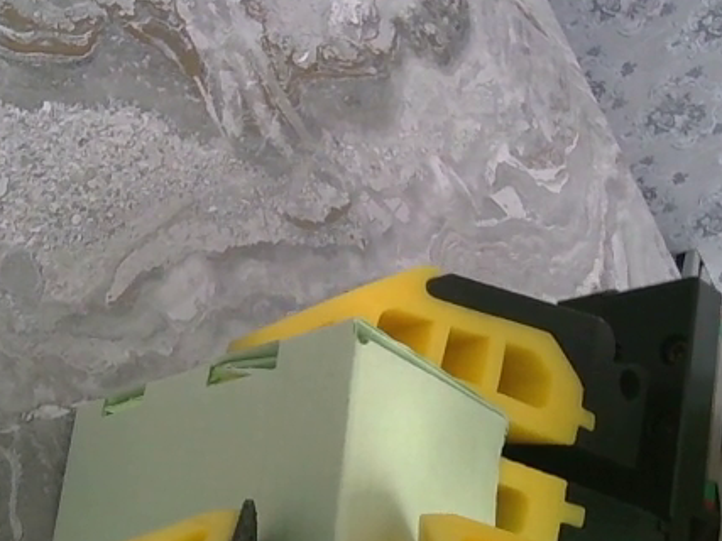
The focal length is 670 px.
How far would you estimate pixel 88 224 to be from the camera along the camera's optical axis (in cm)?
18.1

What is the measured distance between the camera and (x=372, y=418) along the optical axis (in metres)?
0.093

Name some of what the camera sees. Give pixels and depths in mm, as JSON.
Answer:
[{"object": "paper box", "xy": [283, 452], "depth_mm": 97}]

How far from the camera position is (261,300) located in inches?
8.75

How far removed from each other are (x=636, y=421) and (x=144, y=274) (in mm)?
134

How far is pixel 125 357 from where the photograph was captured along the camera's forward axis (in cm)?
17.8

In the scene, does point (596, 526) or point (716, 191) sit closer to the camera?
point (596, 526)

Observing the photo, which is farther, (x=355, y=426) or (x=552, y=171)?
(x=552, y=171)

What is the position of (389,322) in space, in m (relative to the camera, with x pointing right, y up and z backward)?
(0.005, -0.010, -0.126)

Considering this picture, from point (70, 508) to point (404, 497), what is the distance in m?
0.093

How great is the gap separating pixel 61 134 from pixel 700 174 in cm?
58.5

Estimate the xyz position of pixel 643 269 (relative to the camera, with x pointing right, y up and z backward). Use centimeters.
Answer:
(22.0, 0.0, -53.0)

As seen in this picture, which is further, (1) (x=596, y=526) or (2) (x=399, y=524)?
(1) (x=596, y=526)

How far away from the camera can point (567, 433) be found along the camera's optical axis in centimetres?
12.3

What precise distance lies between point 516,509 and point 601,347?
0.036 meters

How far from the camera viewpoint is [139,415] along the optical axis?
0.448 ft

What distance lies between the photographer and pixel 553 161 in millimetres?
450

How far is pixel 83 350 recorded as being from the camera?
6.68 inches
